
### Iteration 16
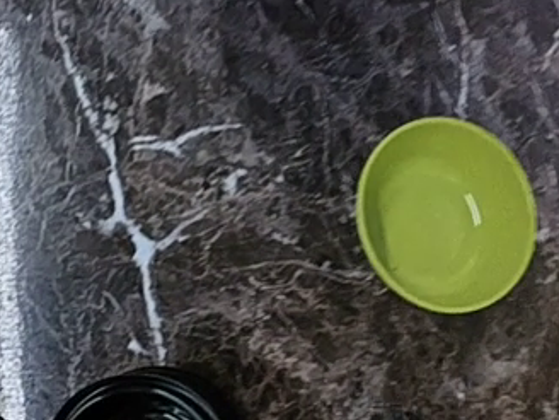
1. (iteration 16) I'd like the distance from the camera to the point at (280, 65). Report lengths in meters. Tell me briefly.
Somewhere near 0.385 m.

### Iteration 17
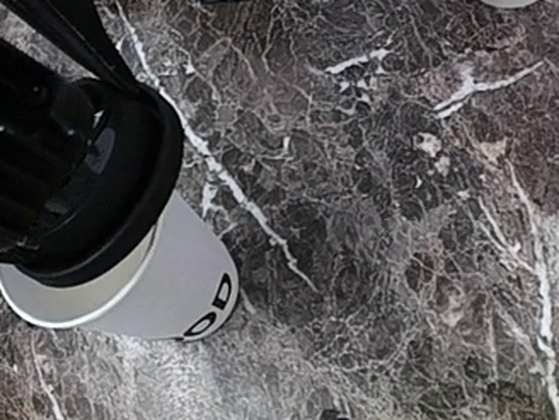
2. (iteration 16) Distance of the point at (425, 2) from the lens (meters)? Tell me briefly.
Looks like 0.418 m.
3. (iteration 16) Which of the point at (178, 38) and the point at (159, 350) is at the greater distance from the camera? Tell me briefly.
That's the point at (178, 38).

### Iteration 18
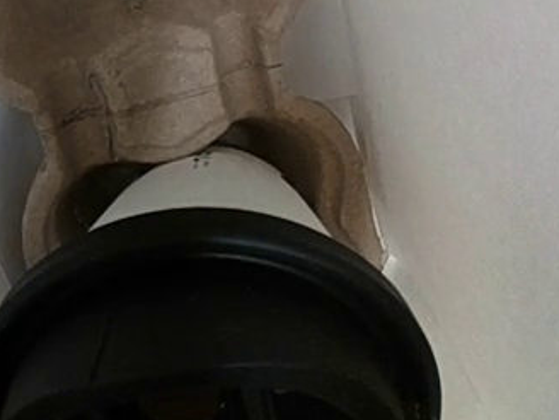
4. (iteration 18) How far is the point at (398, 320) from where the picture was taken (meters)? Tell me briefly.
Its depth is about 0.090 m.

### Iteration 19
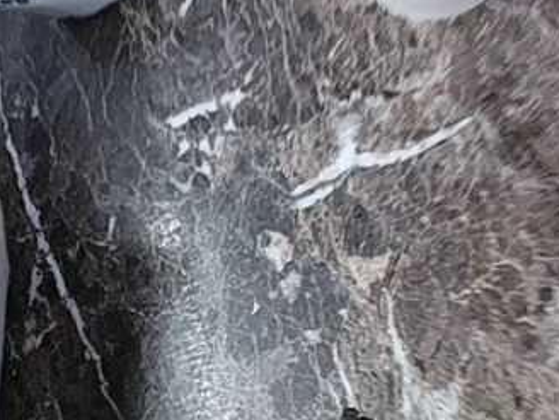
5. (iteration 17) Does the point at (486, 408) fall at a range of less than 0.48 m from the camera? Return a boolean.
True
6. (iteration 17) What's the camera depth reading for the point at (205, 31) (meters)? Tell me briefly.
Roughly 0.388 m.
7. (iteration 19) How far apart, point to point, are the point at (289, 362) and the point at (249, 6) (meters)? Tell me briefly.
About 0.149 m, straight-line.
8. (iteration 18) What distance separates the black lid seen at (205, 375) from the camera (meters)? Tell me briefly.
Approximately 0.069 m.
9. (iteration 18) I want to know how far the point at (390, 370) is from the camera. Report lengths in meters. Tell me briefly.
It's about 0.090 m away.
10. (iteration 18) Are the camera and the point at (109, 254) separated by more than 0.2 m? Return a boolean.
False
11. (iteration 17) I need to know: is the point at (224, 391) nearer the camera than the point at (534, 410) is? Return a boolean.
False
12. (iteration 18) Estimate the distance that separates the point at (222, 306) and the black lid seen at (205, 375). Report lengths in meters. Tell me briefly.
They're about 0.012 m apart.
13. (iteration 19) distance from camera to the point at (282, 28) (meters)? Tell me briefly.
0.234 m.
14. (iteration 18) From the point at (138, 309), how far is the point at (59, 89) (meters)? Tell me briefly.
I'd say 0.087 m.
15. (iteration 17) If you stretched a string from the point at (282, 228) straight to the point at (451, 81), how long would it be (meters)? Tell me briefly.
I'd say 0.126 m.
